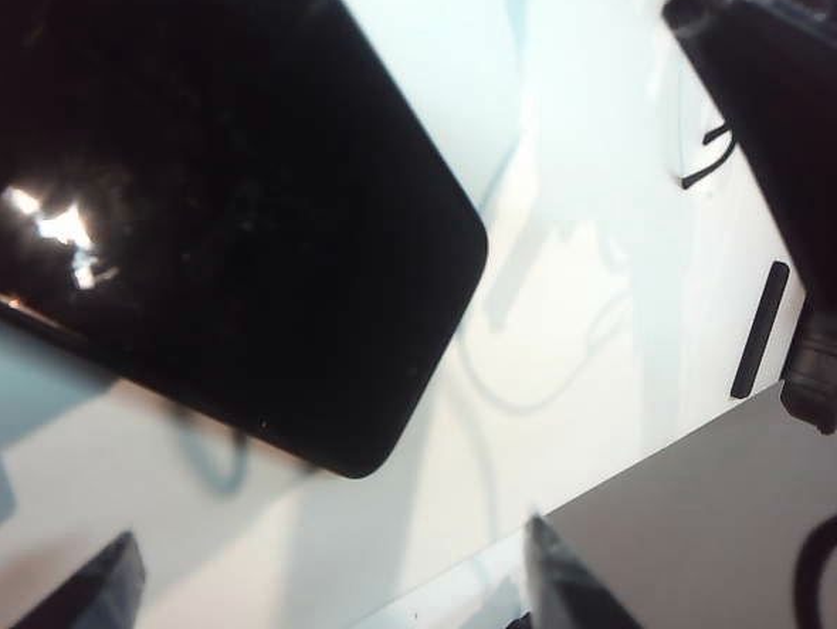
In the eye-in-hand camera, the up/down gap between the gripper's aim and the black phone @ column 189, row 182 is 4.3 centimetres up.
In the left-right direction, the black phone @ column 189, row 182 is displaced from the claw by 2.5 centimetres left.
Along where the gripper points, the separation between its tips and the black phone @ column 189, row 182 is 3.7 centimetres.
